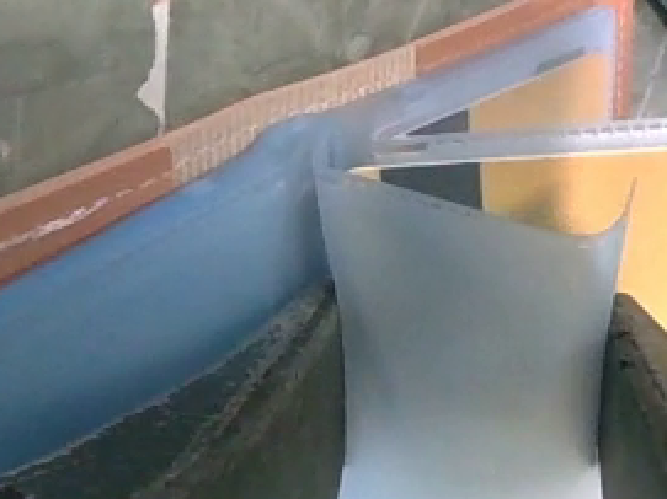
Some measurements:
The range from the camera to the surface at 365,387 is 14.7cm.
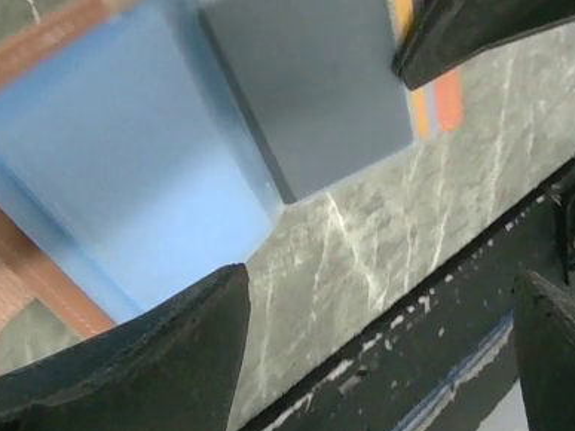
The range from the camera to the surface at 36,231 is 17.6cm.
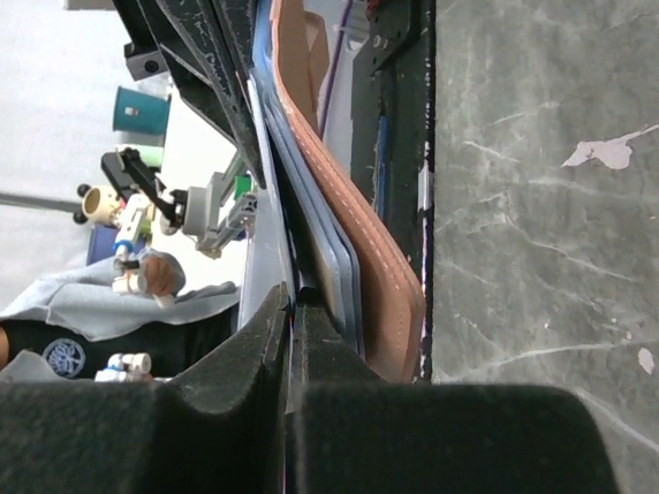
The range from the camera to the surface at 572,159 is 22.0cm.
